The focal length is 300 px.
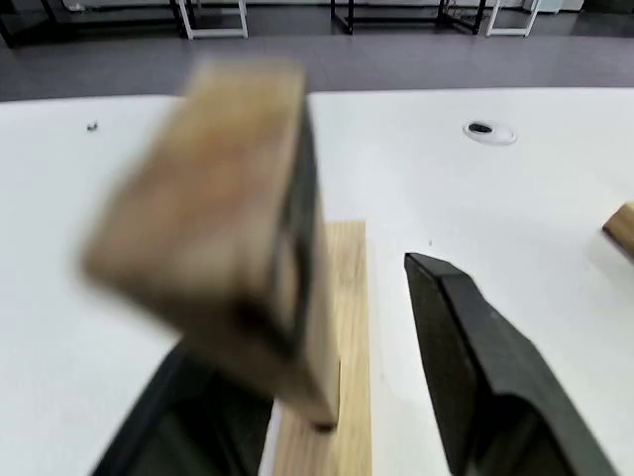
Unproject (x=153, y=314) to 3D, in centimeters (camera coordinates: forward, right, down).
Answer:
(4.4, -2.5, 0.9)

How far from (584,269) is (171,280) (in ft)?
0.95

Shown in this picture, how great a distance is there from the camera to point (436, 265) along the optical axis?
0.263ft

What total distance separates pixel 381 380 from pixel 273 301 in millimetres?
128

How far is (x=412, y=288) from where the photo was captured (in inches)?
3.45

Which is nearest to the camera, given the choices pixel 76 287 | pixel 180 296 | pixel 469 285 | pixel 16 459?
pixel 180 296

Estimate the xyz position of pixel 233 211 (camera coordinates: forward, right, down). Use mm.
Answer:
(47, -15, -7)

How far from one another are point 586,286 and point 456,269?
21.4 cm

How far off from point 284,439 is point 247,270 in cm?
10.8

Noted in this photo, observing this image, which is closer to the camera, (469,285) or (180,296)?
(180,296)

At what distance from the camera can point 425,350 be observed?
0.08 m

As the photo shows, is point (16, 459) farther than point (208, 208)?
Yes

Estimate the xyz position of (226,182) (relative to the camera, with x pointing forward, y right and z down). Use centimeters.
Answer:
(5.1, -1.7, -1.2)

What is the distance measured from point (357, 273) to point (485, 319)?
0.434ft

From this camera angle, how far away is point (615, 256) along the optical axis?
0.24m

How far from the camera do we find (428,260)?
0.09 m

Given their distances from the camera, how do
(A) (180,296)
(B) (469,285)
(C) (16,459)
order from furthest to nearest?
(C) (16,459)
(B) (469,285)
(A) (180,296)

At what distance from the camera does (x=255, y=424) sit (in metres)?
0.07

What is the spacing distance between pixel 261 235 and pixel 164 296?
16 mm

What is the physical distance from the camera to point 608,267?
0.23 metres

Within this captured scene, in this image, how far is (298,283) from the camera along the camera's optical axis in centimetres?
6.3

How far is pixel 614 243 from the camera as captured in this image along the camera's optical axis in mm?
251
